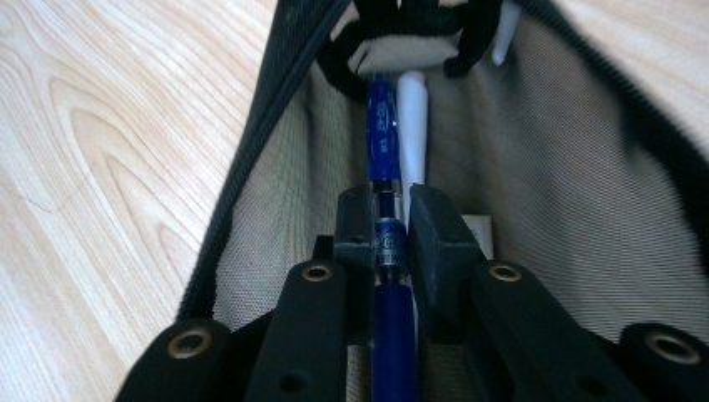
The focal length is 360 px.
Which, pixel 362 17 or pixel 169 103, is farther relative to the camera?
pixel 169 103

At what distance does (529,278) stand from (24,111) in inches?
10.11

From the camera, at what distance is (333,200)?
148 mm

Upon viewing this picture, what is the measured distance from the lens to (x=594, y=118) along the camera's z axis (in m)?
0.14

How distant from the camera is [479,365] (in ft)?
0.22

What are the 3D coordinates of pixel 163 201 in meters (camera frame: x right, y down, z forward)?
(-0.087, 0.001, 0.165)

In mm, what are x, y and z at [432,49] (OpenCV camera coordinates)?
(32, -61, 147)

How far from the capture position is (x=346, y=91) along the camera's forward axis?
0.491ft

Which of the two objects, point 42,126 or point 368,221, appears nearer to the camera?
point 368,221

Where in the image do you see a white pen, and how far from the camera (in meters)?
[413,118], 0.124 meters

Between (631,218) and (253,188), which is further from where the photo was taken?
(253,188)

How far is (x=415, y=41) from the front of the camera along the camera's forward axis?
0.14m

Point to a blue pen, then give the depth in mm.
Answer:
(382, 136), 123 mm

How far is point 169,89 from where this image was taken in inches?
7.08

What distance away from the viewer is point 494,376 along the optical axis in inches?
2.53

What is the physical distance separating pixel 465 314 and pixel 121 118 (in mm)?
188

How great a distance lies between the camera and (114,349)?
15.2cm

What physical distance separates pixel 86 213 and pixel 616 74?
0.24m

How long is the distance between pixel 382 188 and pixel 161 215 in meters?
0.11
